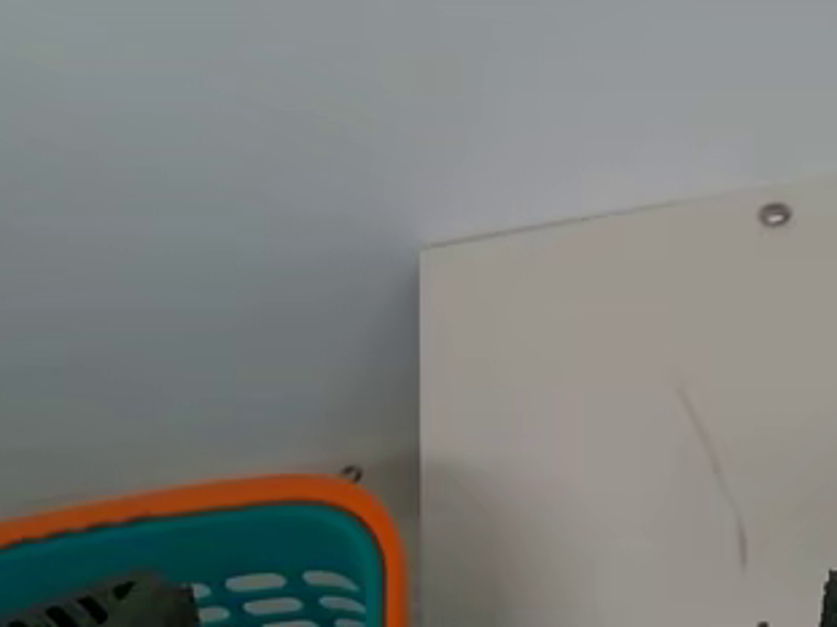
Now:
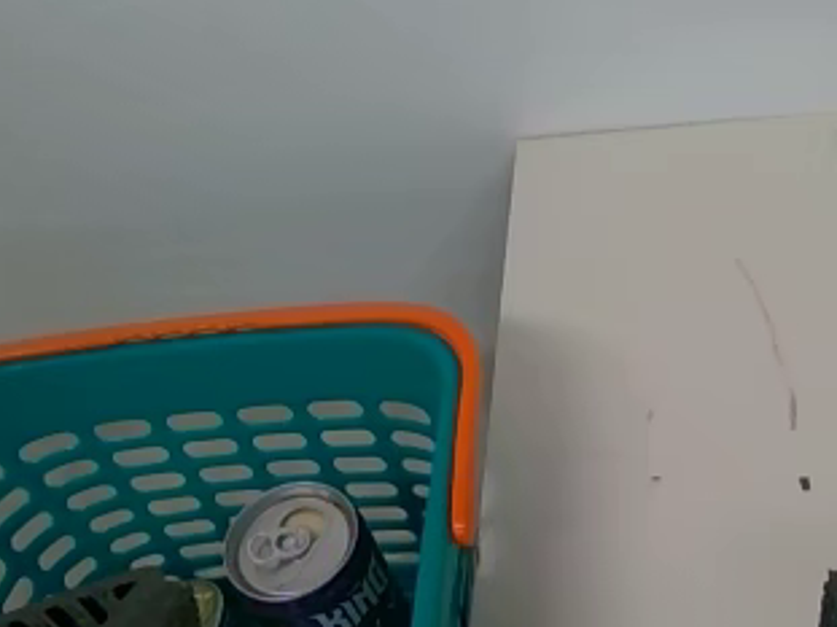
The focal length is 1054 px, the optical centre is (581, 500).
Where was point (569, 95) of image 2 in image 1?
[469, 202]
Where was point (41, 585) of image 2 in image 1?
out of view
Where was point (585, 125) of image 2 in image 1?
[489, 228]
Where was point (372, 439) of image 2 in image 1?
[299, 605]
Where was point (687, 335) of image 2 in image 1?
[622, 464]
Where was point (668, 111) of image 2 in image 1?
[576, 207]
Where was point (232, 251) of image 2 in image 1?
[130, 385]
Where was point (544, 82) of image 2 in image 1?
[441, 191]
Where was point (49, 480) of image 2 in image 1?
out of view
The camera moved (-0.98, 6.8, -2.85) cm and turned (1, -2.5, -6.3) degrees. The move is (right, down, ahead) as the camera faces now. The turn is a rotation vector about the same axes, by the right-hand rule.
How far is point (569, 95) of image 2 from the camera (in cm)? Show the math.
Same point in image 1: (469, 202)
Lens distortion: small
Without the rotation = (469, 202) rotated by (-1, 2.5, 6.3) degrees = (548, 215)
Shift in y = 215 - 95 = 120 px
Pixels from centre = 215 - 500 = -285 px
Depth = (focal length · move down - pixels from centre · move ahead) / shift = (1054 · 6.8 - (-285) · (-2.85)) / 120 = (7167.2 - 812.25) / 120 = 6354.95 / 120 = 53.0 cm
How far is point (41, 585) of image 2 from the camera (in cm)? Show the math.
Same point in image 1: out of view, so can't triangulate
Depth by eye ≈ 50.9 cm
